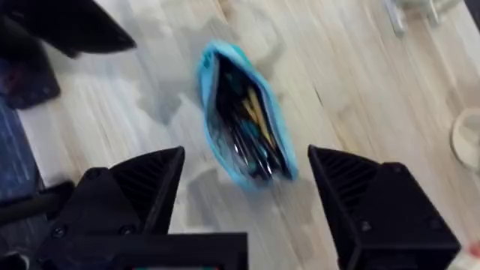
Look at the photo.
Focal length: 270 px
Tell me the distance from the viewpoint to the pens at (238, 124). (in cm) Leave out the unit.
40
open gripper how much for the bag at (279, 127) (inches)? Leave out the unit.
4
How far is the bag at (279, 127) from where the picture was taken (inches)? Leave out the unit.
14
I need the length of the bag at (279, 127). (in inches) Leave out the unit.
8
